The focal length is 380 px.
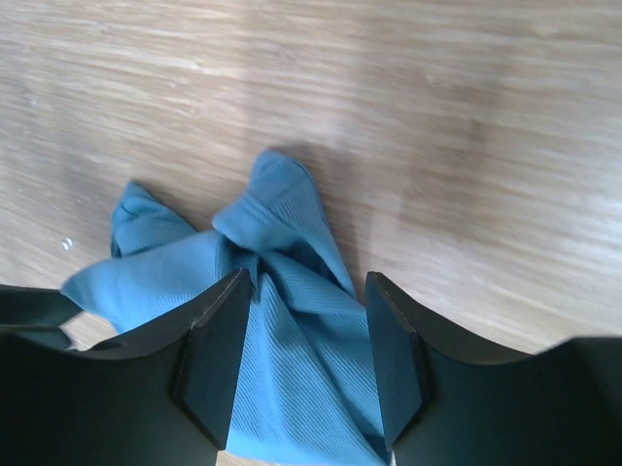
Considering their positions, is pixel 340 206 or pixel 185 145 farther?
pixel 185 145

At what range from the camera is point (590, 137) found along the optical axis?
124 millimetres

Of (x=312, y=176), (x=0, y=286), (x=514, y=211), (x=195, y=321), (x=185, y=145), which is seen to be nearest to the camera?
(x=195, y=321)

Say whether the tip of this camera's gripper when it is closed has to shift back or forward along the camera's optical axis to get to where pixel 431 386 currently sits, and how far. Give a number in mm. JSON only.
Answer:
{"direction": "back", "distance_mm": 82}

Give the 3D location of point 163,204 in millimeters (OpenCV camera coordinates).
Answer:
(-93, -18, 237)

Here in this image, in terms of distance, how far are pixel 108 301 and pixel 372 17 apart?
0.605ft

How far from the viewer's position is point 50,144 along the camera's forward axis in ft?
0.878

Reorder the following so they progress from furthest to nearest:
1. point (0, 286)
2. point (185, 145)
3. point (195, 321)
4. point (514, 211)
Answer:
point (0, 286) → point (185, 145) → point (514, 211) → point (195, 321)

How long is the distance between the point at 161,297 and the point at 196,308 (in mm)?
86

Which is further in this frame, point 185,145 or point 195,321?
point 185,145

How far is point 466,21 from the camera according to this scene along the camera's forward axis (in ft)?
0.417

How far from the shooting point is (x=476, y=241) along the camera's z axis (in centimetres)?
15.6

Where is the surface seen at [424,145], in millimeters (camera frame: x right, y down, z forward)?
(44, -35, 150)

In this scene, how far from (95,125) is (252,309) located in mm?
164

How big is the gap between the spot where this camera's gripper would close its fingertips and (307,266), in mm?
32

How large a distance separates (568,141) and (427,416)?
0.357 feet

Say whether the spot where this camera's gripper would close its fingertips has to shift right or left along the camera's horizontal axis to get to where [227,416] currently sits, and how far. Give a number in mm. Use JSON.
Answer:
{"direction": "left", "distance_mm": 22}

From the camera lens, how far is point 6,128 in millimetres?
285

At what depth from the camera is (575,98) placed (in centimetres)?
12.2

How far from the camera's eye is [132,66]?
0.203 m

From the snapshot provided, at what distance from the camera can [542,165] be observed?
134 mm

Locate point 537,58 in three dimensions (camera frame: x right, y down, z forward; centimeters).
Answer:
(7.3, -5.7, 12.2)

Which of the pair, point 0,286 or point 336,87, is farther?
point 0,286

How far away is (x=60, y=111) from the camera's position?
0.247m

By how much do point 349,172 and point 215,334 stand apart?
0.327 feet

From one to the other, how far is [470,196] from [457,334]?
8.1cm

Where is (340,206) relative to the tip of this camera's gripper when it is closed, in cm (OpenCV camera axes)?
(1.6, -3.0, 3.0)
